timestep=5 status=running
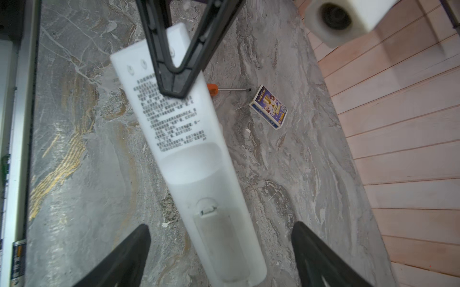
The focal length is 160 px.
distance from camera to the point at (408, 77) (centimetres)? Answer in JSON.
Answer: {"estimate_cm": 41.6}
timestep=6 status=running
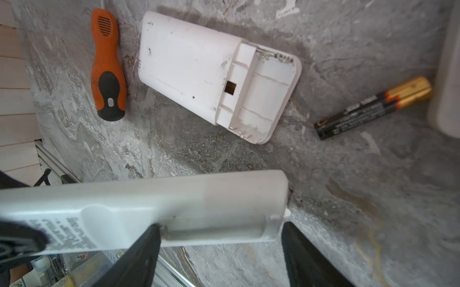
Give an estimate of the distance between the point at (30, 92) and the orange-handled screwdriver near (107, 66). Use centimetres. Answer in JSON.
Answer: {"estimate_cm": 50.0}
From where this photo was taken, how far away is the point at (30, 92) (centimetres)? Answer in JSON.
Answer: {"estimate_cm": 44.4}
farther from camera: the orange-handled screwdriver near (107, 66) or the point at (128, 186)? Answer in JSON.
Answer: {"estimate": "orange-handled screwdriver near (107, 66)"}
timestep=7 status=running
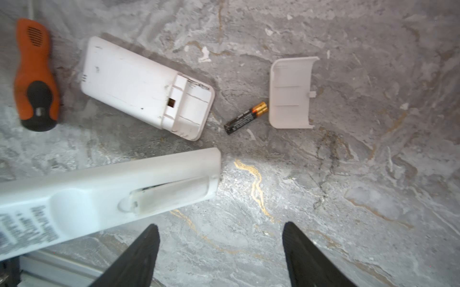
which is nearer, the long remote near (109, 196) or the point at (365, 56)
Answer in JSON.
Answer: {"estimate": "long remote near (109, 196)"}
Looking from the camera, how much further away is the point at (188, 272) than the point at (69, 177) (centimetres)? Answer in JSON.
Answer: {"estimate_cm": 9.5}
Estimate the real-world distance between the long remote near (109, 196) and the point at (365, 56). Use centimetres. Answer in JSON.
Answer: {"estimate_cm": 22.3}
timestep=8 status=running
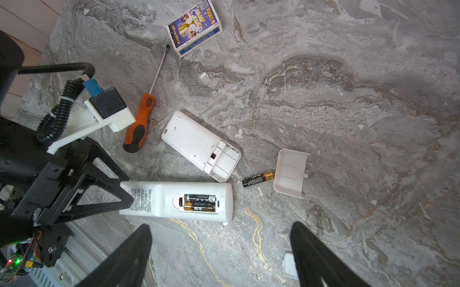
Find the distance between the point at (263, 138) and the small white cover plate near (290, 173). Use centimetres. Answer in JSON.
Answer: {"estimate_cm": 5.7}
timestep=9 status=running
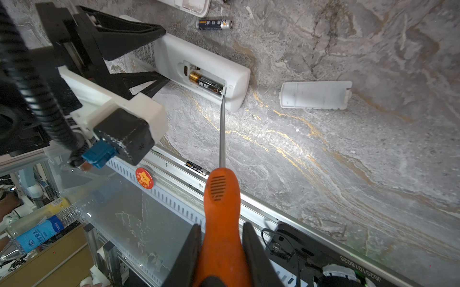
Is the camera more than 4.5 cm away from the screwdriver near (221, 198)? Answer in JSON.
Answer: {"estimate": true}
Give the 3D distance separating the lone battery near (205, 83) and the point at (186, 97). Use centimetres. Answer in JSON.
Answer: {"estimate_cm": 5.7}
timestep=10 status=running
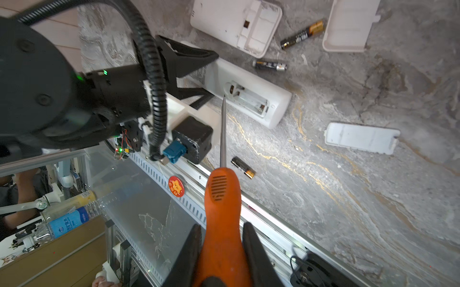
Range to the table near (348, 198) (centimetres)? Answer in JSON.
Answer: {"estimate_cm": 19.5}
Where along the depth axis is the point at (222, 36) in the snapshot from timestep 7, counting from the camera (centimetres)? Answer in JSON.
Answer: {"estimate_cm": 14.8}
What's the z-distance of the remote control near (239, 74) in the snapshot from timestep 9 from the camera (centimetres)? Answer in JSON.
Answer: {"estimate_cm": 16.1}
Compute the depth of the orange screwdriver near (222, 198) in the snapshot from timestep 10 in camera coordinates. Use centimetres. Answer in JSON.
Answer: {"estimate_cm": 8.7}
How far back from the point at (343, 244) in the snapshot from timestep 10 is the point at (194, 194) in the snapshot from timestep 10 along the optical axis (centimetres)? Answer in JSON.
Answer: {"estimate_cm": 13.7}
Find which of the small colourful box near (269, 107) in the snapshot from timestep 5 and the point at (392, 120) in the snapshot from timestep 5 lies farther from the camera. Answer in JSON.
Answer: {"estimate": "point at (392, 120) in the snapshot from timestep 5"}
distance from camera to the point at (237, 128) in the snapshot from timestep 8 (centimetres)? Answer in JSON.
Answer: {"estimate_cm": 24.8}
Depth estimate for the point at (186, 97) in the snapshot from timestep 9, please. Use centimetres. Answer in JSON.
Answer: {"estimate_cm": 23.3}
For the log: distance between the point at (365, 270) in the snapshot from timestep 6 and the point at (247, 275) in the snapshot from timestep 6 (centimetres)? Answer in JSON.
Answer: {"estimate_cm": 9.2}
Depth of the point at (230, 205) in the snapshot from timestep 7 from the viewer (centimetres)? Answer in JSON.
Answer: {"estimate_cm": 17.4}
